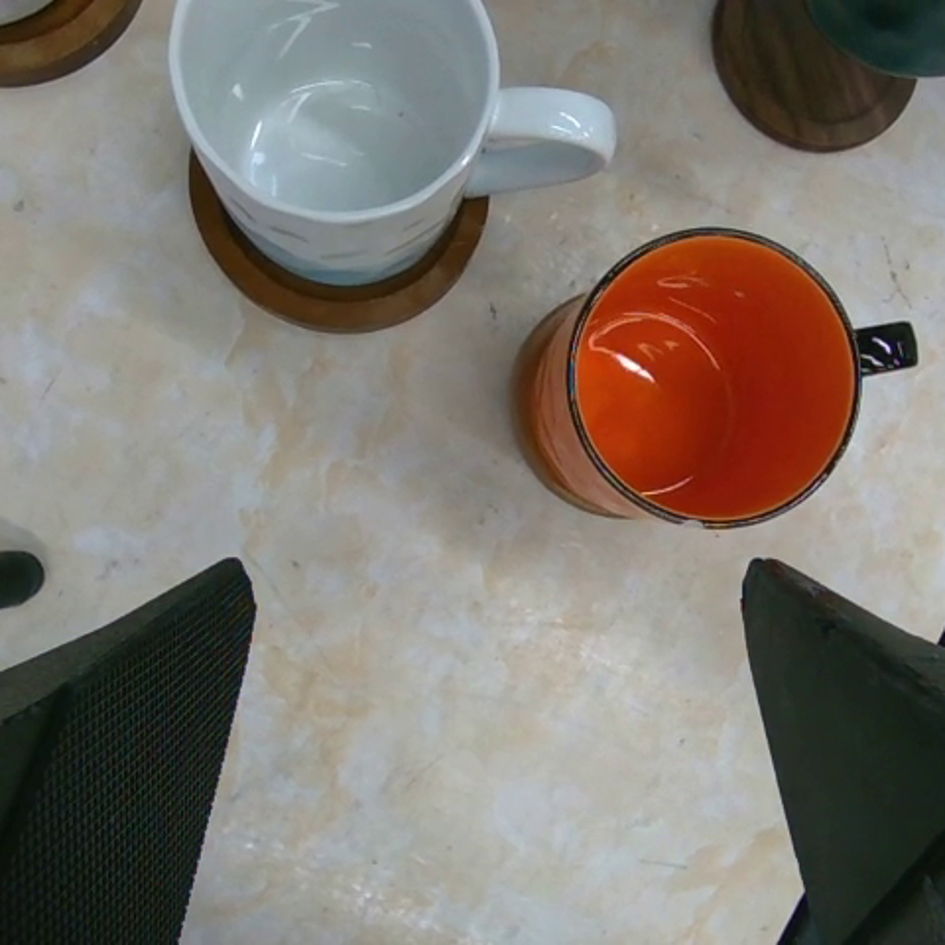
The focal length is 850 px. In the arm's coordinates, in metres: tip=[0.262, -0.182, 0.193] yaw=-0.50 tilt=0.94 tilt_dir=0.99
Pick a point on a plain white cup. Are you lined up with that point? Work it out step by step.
Plain white cup: pixel (357, 126)
Where the gripper would land if lowered vertically: (447, 553)
Gap right in the picture ≈ -0.035 m
Gap up in the picture ≈ 0.158 m
Picture right, in the arm's axes = (cos(yaw), sin(yaw)) = (cos(-0.50), sin(-0.50)) = (0.878, -0.479)
Picture up, in the arm's axes = (-sin(yaw), cos(yaw)) = (0.479, 0.878)
Move = gap right × picture right + gap up × picture up = -0.035 × (0.878, -0.479) + 0.158 × (0.479, 0.878) = (0.045, 0.155) m
Target = tip + move = (0.262, -0.182) + (0.045, 0.155) = (0.307, -0.027) m
Length of the move = √(0.045² + 0.155²) = 0.161 m
Lined up (within 0.02 m)? 0.161 ≥ 0.02, so no
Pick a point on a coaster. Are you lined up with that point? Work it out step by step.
Coaster: pixel (345, 310)
Where the gripper would land if lowered vertically: (447, 553)
Gap right in the picture ≈ -0.039 m
Gap up in the picture ≈ 0.089 m
Picture right, in the arm's axes = (cos(yaw), sin(yaw)) = (cos(-0.50), sin(-0.50)) = (0.878, -0.479)
Picture up, in the arm's axes = (-sin(yaw), cos(yaw)) = (0.479, 0.878)
Move = gap right × picture right + gap up × picture up = -0.039 × (0.878, -0.479) + 0.089 × (0.479, 0.878) = (0.008, 0.097) m
Target = tip + move = (0.262, -0.182) + (0.008, 0.097) = (0.270, -0.085) m
Length of the move = √(0.008² + 0.097²) = 0.097 m
Lined up (within 0.02 m)? 0.097 ≥ 0.02, so no
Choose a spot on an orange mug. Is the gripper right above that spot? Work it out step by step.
Orange mug: pixel (693, 369)
Where the gripper would land if lowered vertically: (447, 553)
Gap right in the picture ≈ 0.095 m
Gap up in the picture ≈ 0.071 m
Picture right, in the arm's axes = (cos(yaw), sin(yaw)) = (cos(-0.50), sin(-0.50)) = (0.878, -0.479)
Picture up, in the arm's axes = (-sin(yaw), cos(yaw)) = (0.479, 0.878)
Move = gap right × picture right + gap up × picture up = 0.095 × (0.878, -0.479) + 0.071 × (0.479, 0.878) = (0.117, 0.017) m
Target = tip + move = (0.262, -0.182) + (0.117, 0.017) = (0.379, -0.165) m
Length of the move = √(0.117² + 0.017²) = 0.118 m
Lined up (within 0.02 m)? 0.118 ≥ 0.02, so no
